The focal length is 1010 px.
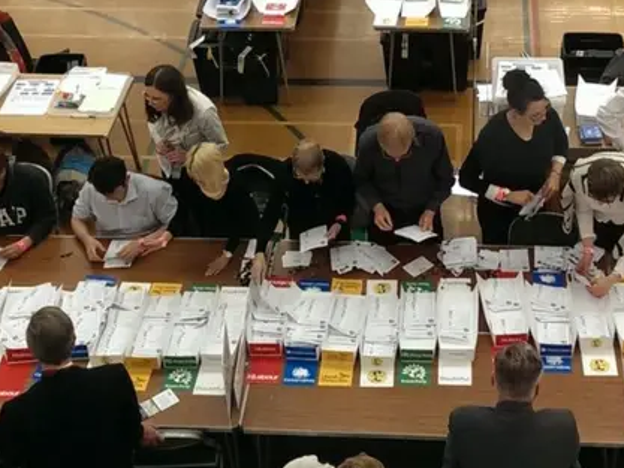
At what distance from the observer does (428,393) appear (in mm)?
4396

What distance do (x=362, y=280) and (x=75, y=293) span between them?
4.59ft

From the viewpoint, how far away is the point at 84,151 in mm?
6646

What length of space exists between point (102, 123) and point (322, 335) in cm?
260

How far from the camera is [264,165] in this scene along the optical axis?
5.36 meters

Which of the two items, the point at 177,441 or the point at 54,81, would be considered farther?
the point at 54,81

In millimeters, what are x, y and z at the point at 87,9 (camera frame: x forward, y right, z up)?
(8967, -1963, 1966)

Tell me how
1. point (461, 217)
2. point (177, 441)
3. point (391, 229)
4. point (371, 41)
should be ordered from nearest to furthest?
point (177, 441), point (391, 229), point (461, 217), point (371, 41)

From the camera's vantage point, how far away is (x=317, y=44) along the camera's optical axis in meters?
8.47

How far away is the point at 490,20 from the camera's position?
8.52 meters

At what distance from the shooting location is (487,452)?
347 centimetres

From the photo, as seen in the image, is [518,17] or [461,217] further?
[518,17]

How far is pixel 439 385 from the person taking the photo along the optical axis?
14.5 feet

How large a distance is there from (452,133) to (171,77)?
2717 mm

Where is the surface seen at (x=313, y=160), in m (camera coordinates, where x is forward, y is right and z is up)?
(4.87, 0.01, 0.35)

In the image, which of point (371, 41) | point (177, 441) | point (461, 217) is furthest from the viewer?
point (371, 41)

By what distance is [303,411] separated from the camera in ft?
14.4

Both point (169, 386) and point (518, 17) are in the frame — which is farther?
point (518, 17)

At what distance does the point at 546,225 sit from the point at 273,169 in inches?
57.6

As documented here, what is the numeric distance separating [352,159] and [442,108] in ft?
6.88

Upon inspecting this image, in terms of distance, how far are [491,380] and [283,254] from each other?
1.31 metres

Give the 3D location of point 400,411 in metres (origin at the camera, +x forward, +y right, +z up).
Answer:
(4.34, 0.38, -0.76)

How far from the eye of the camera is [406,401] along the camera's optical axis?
14.4 ft
